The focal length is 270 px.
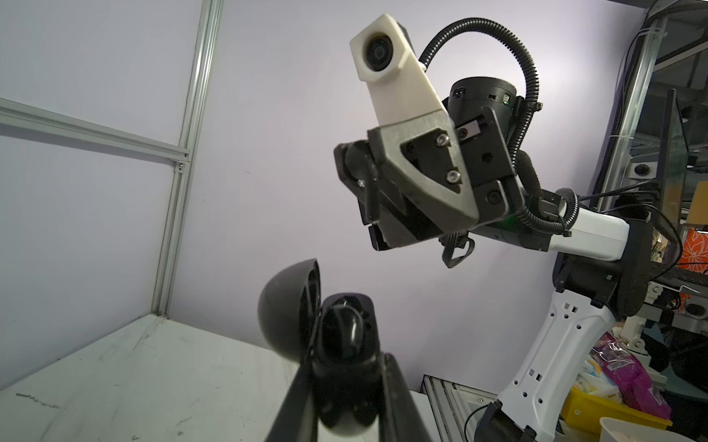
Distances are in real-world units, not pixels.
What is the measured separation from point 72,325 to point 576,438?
108.2 centimetres

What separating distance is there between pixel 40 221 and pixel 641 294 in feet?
2.886

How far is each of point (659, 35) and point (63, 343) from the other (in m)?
1.370

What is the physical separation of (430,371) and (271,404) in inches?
16.58

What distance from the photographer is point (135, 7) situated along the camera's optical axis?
489mm

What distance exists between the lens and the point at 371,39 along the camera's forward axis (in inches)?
7.24

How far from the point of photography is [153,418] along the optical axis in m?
0.429

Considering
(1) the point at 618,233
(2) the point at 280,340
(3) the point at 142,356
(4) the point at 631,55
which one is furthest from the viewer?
(4) the point at 631,55

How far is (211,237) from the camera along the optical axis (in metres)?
0.730

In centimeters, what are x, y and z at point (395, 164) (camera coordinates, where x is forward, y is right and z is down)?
(11.4, 1.7, -2.2)

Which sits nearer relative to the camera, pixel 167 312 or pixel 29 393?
pixel 29 393

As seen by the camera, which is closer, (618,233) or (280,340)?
(280,340)

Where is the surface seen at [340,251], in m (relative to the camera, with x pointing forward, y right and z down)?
(0.717, -0.037, 0.074)

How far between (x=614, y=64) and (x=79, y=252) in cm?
120.1

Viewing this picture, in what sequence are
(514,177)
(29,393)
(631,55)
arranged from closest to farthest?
(514,177), (29,393), (631,55)

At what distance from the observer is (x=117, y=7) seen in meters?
0.460

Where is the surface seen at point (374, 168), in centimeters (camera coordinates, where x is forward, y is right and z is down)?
(11.5, 0.8, -2.1)

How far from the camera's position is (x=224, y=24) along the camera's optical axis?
2.221 feet

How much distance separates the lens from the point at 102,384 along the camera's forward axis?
46.0 cm

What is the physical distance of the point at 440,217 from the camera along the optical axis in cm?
14.4

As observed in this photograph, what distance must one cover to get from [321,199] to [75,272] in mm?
499

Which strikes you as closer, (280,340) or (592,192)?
(280,340)

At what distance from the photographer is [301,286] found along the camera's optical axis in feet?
0.286
